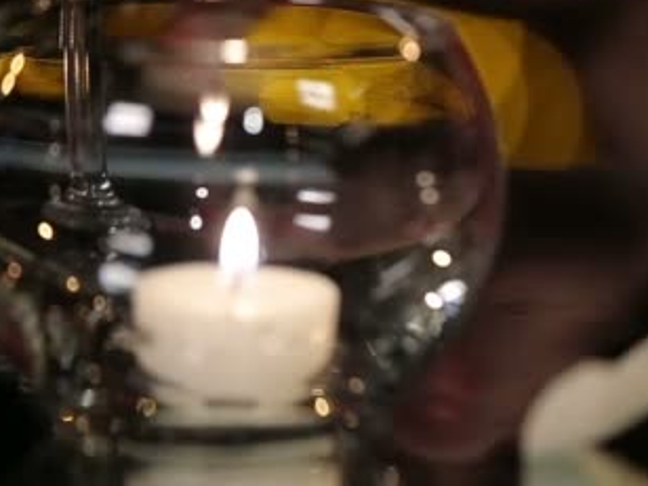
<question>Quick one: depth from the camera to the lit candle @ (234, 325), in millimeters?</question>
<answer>The lit candle @ (234, 325) sits about 421 mm away.</answer>
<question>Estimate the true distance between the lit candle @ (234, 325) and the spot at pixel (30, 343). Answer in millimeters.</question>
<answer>Best guess: 35 mm.</answer>
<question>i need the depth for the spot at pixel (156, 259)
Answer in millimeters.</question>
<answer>The camera is 440 mm from the spot at pixel (156, 259).</answer>
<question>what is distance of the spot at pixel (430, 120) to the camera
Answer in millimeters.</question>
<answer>That's 456 mm.</answer>
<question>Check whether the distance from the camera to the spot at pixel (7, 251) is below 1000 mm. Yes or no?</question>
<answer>Yes.</answer>
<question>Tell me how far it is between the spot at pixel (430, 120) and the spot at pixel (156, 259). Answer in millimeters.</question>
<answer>Looks like 58 mm.</answer>
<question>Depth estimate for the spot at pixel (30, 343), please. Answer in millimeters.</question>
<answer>I'd estimate 417 mm.</answer>
